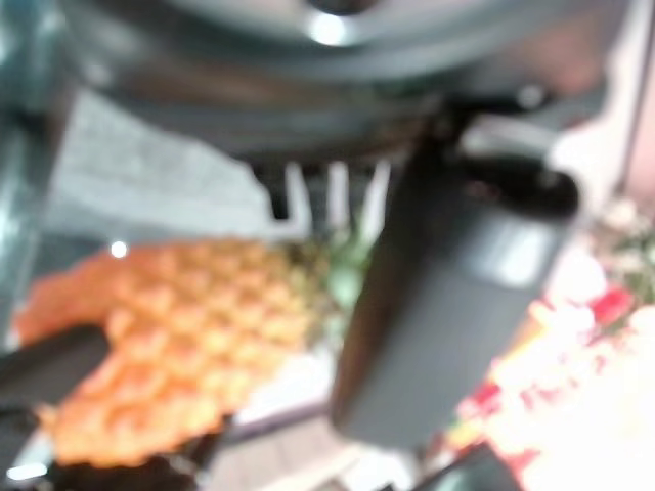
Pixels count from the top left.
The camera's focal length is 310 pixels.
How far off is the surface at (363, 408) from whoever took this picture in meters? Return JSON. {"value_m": 0.078}
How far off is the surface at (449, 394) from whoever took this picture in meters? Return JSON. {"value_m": 0.068}
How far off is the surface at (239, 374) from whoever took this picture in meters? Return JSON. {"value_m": 0.148}
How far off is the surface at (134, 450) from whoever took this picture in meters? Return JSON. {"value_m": 0.119}
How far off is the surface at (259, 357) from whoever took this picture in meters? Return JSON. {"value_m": 0.159}
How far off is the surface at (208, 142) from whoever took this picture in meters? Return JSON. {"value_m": 0.070}
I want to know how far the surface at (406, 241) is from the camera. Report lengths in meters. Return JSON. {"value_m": 0.057}
